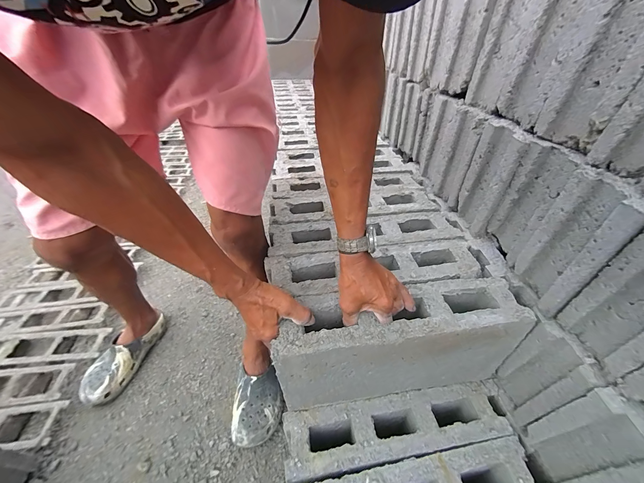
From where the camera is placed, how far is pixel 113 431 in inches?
25.47

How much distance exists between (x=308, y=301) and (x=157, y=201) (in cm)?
25.6

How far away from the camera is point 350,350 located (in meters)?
0.39

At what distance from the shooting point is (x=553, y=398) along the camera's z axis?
410 millimetres

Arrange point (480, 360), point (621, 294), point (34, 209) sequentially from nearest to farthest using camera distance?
1. point (621, 294)
2. point (34, 209)
3. point (480, 360)

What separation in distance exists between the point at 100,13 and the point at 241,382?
705mm

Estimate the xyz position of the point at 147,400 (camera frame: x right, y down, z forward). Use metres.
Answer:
(-0.445, 0.407, 0.696)

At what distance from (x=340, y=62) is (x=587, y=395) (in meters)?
0.50

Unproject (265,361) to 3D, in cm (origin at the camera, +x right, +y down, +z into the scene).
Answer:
(-14.7, 31.0, 70.5)

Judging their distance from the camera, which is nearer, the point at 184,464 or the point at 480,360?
the point at 480,360

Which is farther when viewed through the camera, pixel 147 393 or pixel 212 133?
pixel 147 393

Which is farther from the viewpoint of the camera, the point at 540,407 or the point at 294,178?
the point at 294,178

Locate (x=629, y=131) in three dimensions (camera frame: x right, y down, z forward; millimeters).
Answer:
(354, -127, 314)

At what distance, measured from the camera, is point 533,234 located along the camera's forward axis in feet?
1.44

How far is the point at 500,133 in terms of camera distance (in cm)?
48.1

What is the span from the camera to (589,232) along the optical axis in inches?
14.01

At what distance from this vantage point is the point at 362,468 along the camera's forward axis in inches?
17.55

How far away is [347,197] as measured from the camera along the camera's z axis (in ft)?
1.14

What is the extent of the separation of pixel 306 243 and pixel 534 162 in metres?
0.40

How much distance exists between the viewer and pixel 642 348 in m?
0.31

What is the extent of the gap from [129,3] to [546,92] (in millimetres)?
514

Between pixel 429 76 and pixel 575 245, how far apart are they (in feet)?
1.80

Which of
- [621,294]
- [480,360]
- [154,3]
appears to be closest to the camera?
[154,3]
